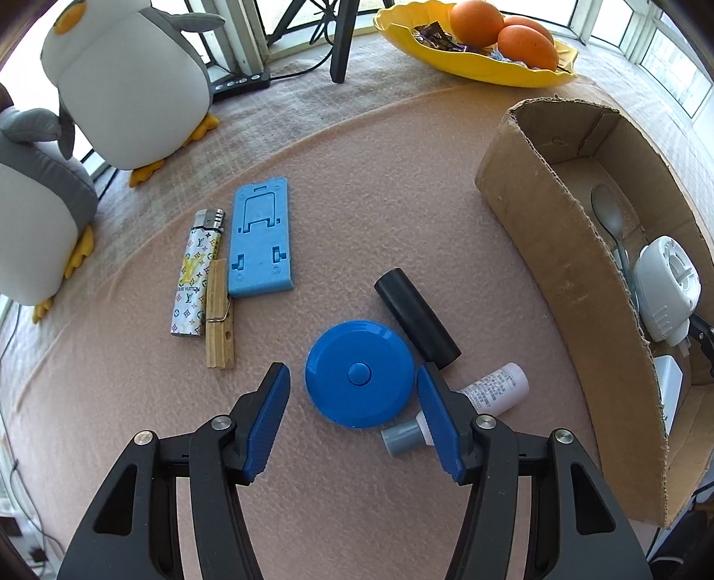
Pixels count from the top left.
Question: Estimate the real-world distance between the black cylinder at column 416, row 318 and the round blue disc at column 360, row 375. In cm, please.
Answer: 3.6 centimeters

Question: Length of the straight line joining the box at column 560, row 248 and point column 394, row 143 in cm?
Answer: 13.0 centimeters

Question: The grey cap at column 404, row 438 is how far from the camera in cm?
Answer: 10.7 centimeters

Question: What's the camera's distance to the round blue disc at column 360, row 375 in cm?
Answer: 11.8 centimeters

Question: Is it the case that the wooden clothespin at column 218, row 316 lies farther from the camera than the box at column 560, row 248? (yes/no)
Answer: Yes

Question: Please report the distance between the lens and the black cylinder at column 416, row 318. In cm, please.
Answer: 12.5 centimeters

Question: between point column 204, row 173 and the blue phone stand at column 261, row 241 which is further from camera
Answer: Point column 204, row 173

